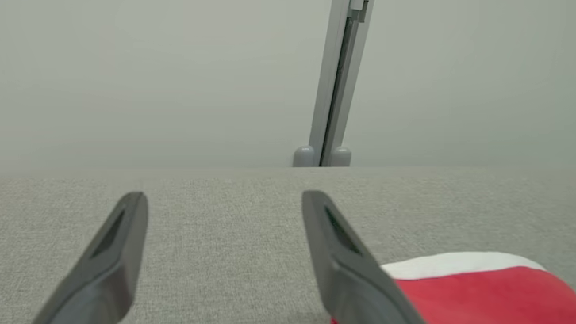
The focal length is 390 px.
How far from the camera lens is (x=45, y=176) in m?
0.367

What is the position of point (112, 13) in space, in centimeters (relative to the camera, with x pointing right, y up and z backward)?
(-27.6, 23.7, -58.7)

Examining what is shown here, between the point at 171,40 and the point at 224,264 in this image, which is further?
the point at 171,40

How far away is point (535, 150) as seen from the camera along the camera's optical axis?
90.1 cm

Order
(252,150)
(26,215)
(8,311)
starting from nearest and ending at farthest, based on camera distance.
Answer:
(8,311)
(26,215)
(252,150)

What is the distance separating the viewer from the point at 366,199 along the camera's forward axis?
37.6cm

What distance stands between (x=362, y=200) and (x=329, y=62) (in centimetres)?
40.4

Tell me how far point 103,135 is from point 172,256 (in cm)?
49.3

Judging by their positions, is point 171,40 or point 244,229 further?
point 171,40

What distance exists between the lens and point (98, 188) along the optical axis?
0.352 metres

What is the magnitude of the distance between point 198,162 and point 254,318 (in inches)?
21.49

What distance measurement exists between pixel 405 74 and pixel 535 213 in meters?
0.424

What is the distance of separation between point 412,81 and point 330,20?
0.202 meters

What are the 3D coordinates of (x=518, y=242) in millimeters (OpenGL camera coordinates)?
(182, -65, -331)

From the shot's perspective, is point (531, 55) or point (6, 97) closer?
point (6, 97)

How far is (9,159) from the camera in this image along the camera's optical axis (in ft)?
2.151

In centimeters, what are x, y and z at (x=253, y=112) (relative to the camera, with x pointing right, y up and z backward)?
(-6.5, 9.3, -72.3)

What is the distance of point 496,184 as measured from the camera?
17.26 inches

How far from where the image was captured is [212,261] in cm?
26.9

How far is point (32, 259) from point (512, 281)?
1.038 ft

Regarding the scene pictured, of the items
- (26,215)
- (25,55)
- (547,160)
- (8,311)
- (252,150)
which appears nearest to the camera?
(8,311)

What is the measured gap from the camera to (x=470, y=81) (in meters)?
0.785

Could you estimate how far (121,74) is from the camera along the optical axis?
2.079 ft
